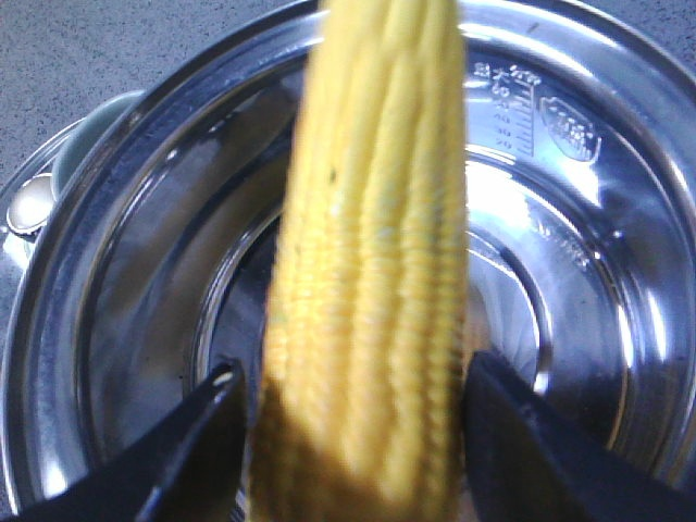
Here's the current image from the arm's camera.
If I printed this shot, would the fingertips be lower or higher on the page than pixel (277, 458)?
higher
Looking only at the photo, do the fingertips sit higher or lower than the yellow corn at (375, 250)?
lower
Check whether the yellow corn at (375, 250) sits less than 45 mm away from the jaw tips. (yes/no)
yes
